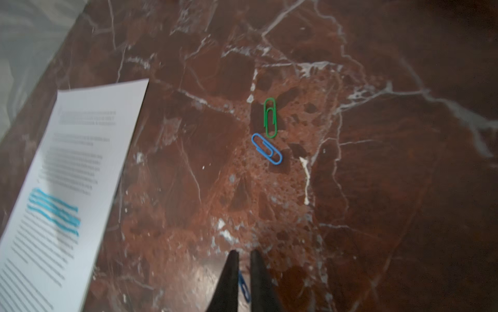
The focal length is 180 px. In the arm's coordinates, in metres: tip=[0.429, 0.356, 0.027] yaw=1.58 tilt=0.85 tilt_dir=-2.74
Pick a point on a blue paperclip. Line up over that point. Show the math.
Blue paperclip: at (267, 143)
Where the gripper would land: (254, 252)
Offset right in the image ≈ 0.012 m
Offset up in the image ≈ 0.065 m
Image right, in the arm's axes = (cos(yaw), sin(yaw)) = (cos(1.58), sin(1.58)) = (-0.009, 1.000)
Image up, in the arm's axes = (-sin(yaw), cos(yaw)) = (-1.000, -0.009)
Move = offset right · image right + offset up · image up = 0.012 · (-0.009, 1.000) + 0.065 · (-1.000, -0.009) = (-0.065, 0.011) m
Target = tip + move = (0.429, 0.356) + (-0.065, 0.011) = (0.364, 0.367) m
Distance to move = √((-0.065)² + 0.011²) = 0.066 m
Lined up to begin with (within 0.02 m)? 0.066 ≥ 0.02, so no
